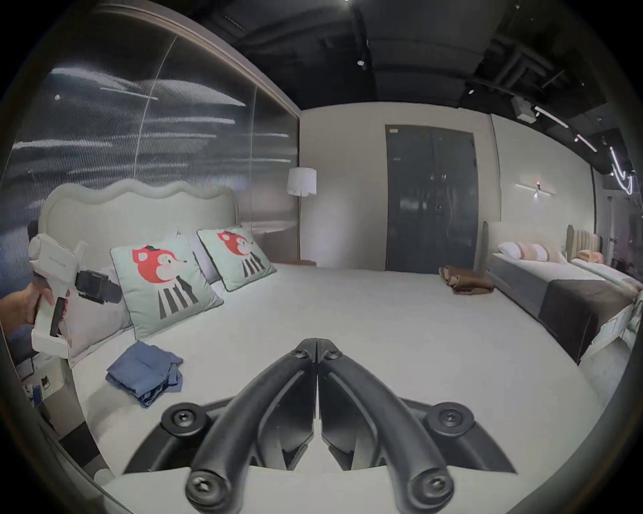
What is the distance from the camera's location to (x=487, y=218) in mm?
2143

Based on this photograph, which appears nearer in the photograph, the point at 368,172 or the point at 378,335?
the point at 378,335

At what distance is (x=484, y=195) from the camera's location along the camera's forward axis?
82.28 inches

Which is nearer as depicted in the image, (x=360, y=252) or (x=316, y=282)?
(x=316, y=282)

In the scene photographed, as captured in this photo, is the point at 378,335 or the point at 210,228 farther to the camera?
the point at 210,228

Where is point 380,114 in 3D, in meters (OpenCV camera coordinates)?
(0.919, -2.219, 2.311)

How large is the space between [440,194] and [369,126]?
148.5 cm

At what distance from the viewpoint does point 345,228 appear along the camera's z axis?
2.859 meters

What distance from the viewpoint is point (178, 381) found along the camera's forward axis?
316 mm

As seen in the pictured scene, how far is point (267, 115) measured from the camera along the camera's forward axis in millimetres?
1905

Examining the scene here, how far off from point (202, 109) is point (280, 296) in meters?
1.605

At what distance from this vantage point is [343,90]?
2.361 metres

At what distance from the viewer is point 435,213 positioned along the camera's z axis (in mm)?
2421

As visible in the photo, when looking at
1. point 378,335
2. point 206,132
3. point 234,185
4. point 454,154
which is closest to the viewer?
point 378,335

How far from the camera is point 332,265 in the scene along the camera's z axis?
3.038 meters

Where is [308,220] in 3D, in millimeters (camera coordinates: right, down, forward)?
(-211, -608, 3001)

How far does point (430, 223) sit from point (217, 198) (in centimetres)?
267.7

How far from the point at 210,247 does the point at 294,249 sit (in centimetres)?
199.8

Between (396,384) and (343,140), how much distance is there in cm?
308.8

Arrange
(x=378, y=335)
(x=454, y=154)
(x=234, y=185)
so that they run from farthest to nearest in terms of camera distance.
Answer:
(x=454, y=154)
(x=234, y=185)
(x=378, y=335)

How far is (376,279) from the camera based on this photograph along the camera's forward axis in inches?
43.24

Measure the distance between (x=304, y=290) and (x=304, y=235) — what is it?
218.8 centimetres

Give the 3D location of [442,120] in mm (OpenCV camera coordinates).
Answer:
(1867, -2119, 2024)
